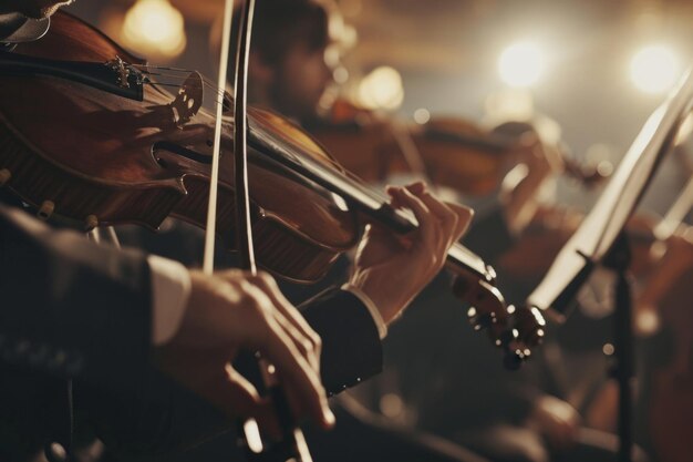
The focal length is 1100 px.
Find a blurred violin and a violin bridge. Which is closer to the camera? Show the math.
Blurred violin: pixel (428, 149), depth ≈ 175.5 cm
Violin bridge: pixel (187, 100), depth ≈ 77.4 cm
Comparison: 77.4 < 175.5
Answer: violin bridge
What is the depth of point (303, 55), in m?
1.441
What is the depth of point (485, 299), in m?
0.886
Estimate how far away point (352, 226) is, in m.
0.870
